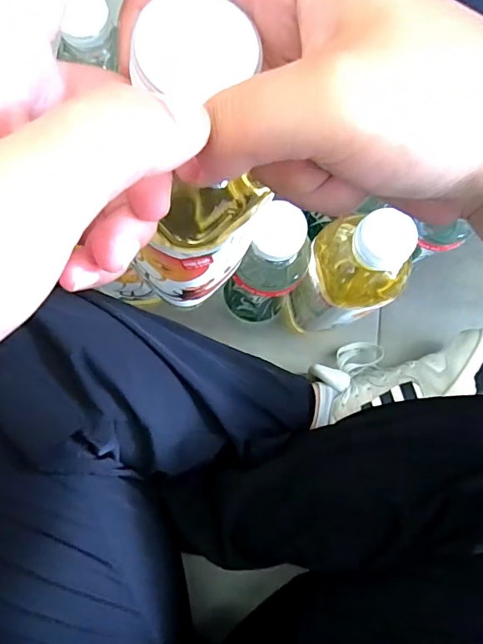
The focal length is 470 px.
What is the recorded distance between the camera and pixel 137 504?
360 mm

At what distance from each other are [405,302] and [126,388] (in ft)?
1.21

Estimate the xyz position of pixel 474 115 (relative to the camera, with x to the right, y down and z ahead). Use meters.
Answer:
(0.058, -0.051, 0.117)

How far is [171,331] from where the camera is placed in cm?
39.0

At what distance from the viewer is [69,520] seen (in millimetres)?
302

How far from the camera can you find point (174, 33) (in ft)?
0.46

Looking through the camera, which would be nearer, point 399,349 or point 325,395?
point 325,395

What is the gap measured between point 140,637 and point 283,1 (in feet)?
1.24

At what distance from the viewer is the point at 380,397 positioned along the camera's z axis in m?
0.46

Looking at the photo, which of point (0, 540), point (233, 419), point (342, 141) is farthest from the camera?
point (233, 419)

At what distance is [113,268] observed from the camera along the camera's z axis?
0.480 feet

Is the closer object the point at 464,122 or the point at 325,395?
the point at 464,122

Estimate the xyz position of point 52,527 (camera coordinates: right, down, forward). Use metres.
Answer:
(-0.118, 0.129, 0.296)

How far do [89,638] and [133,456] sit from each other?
118 mm

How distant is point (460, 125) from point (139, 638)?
0.37 meters

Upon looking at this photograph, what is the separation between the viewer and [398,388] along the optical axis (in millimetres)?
461

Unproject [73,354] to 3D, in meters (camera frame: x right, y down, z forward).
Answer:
(-0.103, 0.020, 0.289)

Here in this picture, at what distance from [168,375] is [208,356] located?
0.185 ft

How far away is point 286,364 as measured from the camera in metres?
0.56

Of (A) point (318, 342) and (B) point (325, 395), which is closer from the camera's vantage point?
(B) point (325, 395)

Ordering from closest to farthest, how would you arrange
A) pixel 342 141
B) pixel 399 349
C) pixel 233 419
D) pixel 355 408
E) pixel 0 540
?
pixel 342 141, pixel 0 540, pixel 233 419, pixel 355 408, pixel 399 349

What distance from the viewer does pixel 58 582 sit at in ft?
0.98

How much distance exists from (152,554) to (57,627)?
7.7 centimetres
